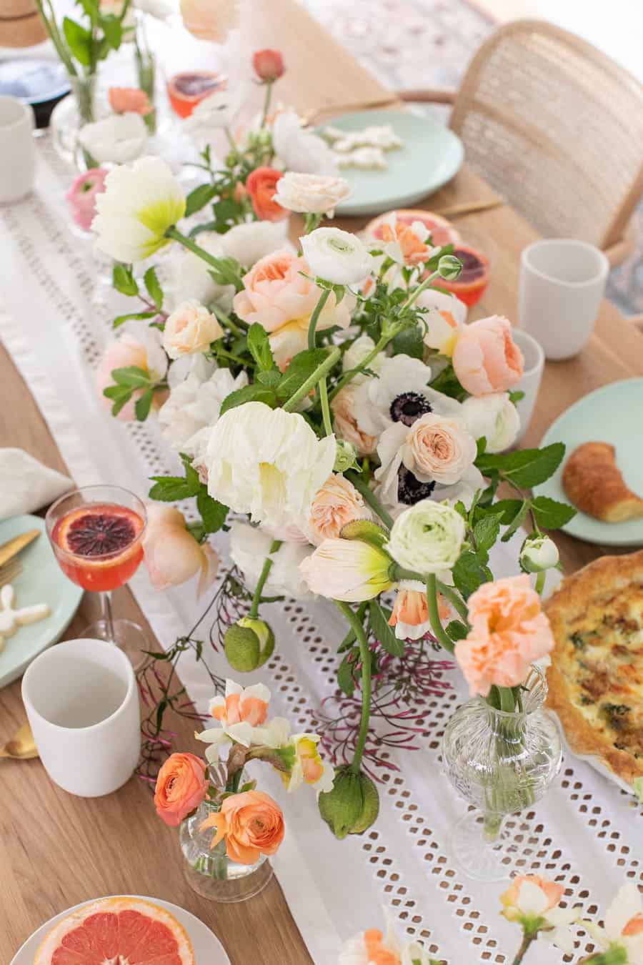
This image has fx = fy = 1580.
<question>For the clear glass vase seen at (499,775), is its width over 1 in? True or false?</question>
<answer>true</answer>
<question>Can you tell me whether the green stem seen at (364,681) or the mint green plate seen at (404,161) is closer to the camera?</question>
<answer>the green stem</answer>
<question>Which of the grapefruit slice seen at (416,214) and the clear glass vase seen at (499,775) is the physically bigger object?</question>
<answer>the clear glass vase</answer>
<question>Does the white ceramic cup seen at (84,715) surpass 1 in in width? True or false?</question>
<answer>true</answer>
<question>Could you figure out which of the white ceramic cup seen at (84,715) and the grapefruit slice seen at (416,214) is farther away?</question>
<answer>the grapefruit slice</answer>
